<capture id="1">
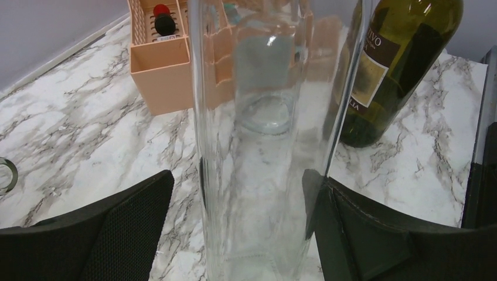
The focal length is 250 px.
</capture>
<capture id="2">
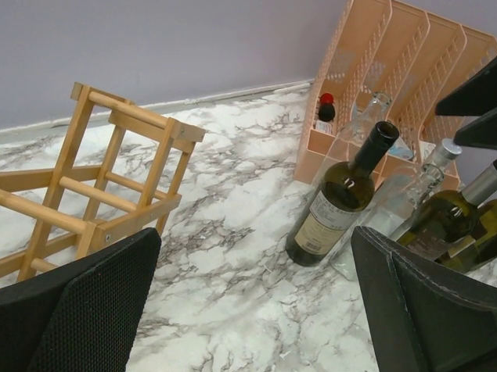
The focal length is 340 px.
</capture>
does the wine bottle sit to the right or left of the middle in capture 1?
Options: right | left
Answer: right
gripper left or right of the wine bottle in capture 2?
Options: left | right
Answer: left
